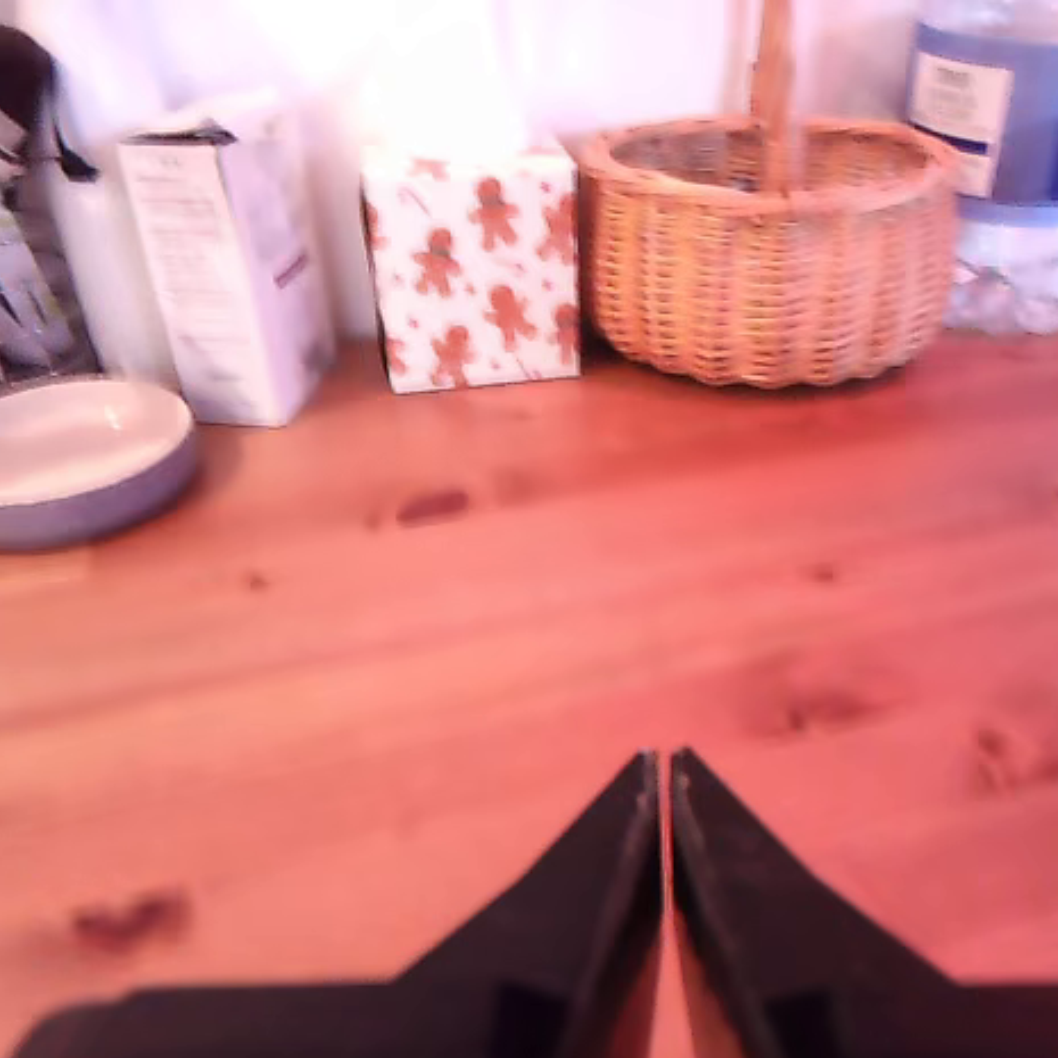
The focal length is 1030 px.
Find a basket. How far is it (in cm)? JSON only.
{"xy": [772, 249], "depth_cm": 53.2}
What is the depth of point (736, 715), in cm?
38.1
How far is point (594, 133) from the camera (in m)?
0.640
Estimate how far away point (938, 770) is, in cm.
36.0
